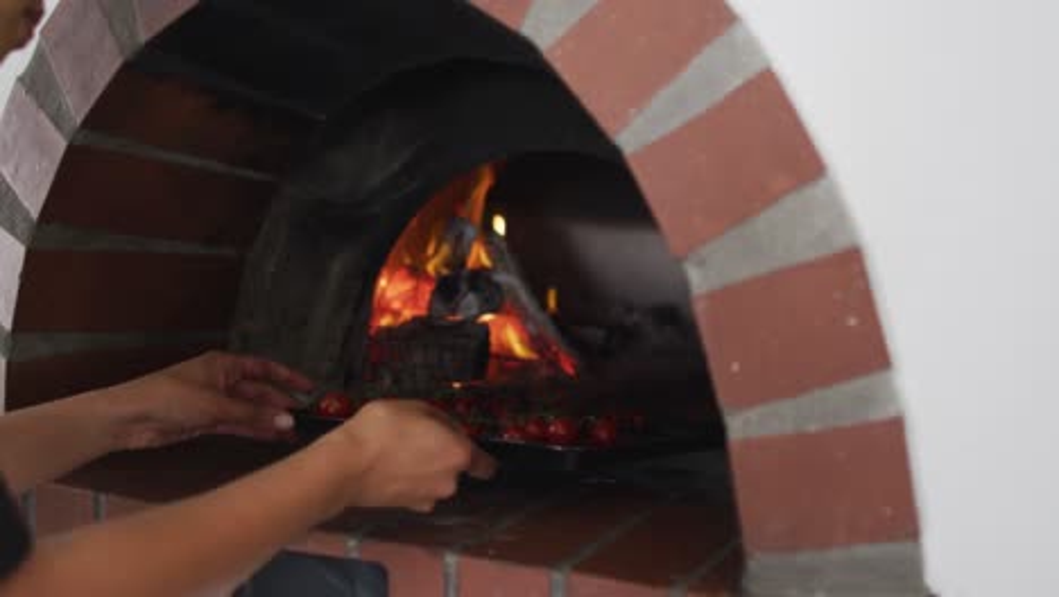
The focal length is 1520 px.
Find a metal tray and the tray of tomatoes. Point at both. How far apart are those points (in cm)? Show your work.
Metal tray: at (557, 455), depth ≈ 125.5 cm
Tray of tomatoes: at (532, 433), depth ≈ 131.5 cm
Gap in the image plane ≈ 2.4 cm
Depth gap = 131.5 - 125.5 = 6.0 cm
Total distance = √(gap in the image plane² + depth gap²) = √(2.4² + 6.0²) = 6.5 cm
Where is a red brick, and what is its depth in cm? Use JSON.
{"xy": [155, 200], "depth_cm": 141.5}
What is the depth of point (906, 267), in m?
1.029
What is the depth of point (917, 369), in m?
1.028
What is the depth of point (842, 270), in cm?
103.1
